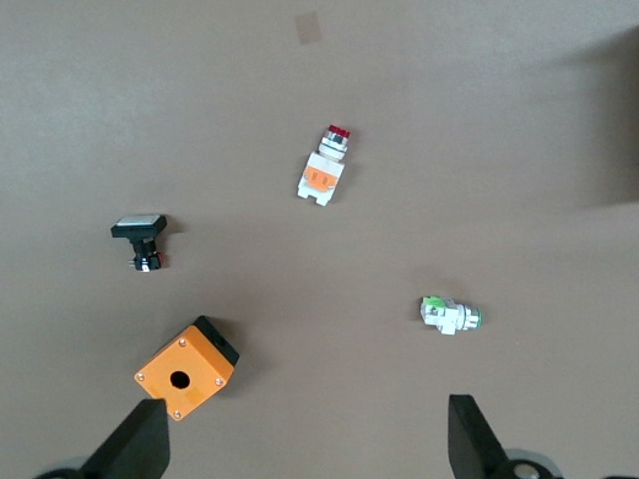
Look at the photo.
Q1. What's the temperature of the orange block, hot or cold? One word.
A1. Unknown

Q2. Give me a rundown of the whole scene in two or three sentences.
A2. Four small parts are spread out on a plain grey-beige surface: a white and orange part with a red end, a black part with a pale flat top, a white part with green details, and an orange block with a black side and a round hole. Two dark gripper fingers show at the bottom edge, and a shadow falls on the right side.

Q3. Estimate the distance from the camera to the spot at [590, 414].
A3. That's 563 mm.

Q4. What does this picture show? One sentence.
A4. A view past two dark gripper fingers of a few small, separated parts lying on a plain grey-beige surface.

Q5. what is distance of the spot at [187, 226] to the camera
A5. Roughly 545 mm.

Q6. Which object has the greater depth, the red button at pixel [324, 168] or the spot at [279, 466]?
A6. That's the spot at [279, 466].

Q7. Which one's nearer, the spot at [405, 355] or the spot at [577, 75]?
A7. Pretty sure it's the spot at [577, 75].

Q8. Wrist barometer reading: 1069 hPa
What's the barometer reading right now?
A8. 1069 hPa

